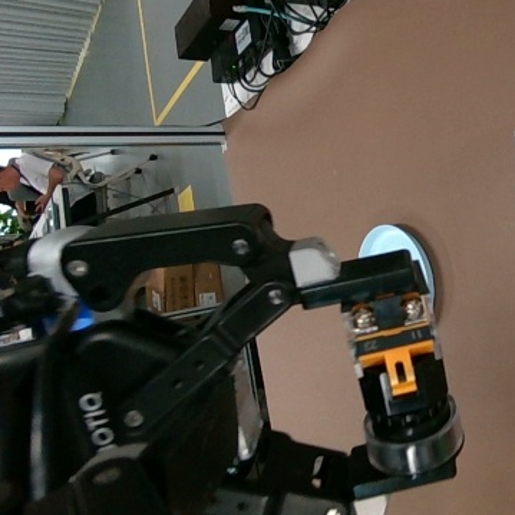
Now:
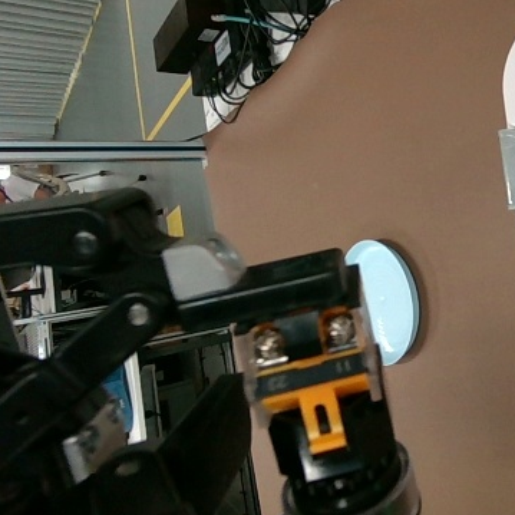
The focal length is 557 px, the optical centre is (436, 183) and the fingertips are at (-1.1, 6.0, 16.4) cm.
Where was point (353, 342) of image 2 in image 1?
[422, 317]
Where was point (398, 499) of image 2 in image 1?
[448, 432]
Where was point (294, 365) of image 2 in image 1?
[382, 333]
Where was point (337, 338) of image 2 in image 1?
[411, 314]
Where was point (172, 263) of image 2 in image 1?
[296, 261]
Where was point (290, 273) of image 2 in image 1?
[378, 268]
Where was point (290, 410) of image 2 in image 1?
[377, 365]
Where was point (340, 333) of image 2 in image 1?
[413, 311]
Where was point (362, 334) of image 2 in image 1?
[428, 312]
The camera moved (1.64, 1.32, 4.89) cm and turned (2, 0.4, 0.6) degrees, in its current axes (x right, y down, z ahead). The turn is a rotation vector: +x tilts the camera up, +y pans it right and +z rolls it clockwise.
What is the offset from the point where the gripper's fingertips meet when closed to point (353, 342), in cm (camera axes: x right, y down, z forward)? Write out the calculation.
In image 1: (422, 317)
Lens distortion: small
With the camera's turn undone = (422, 317) rotated by (-2, -0.4, -0.6) degrees = (419, 338)
Disparity in x = 419 - 353 = 66 px
Pixels from centre = 419 - 436 = -17 px
Depth = (focal length * move right - pixels from centre * move ahead) / disparity = (557 * 1.64 - (-17) * 4.89) / 66 = (913.48 - (-83.13)) / 66 = 996.61 / 66 = 15.1 cm
Right of the camera = (x - centre x) * depth / focal length = (353 - 436) * 15.1 / 557 = -2.3 cm
Down from the camera = (y - centre y) * depth / focal length = (342 - 183) * 15.1 / 557 = 4.3 cm
From the fingertips = (right, down, depth) - fingertips = (-2.3, 4.3, 15.1) - (-1.1, 6.0, 16.4) = (-1.2, -1.7, -1.3) cm
If I closed now, would that point be between the fingertips? maybe
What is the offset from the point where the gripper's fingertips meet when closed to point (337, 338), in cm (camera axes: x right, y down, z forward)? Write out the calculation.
In image 1: (411, 314)
Lens distortion: small
With the camera's turn undone = (411, 314) rotated by (-2, -0.4, -0.6) degrees = (408, 335)
Disparity in x = 408 - 337 = 71 px
Pixels from centre = 408 - 436 = -28 px
Depth = (focal length * move right - pixels from centre * move ahead) / disparity = (557 * 1.64 - (-28) * 4.89) / 71 = (913.48 - (-136.92)) / 71 = 1050.4 / 71 = 14.8 cm
Right of the camera = (x - centre x) * depth / focal length = (337 - 436) * 14.8 / 557 = -2.6 cm
Down from the camera = (y - centre y) * depth / focal length = (338 - 183) * 14.8 / 557 = 4.1 cm
From the fingertips = (right, down, depth) - fingertips = (-2.6, 4.1, 14.8) - (-1.1, 6.0, 16.4) = (-1.5, -1.9, -1.6) cm
If I closed now, would that point be between the fingertips? no
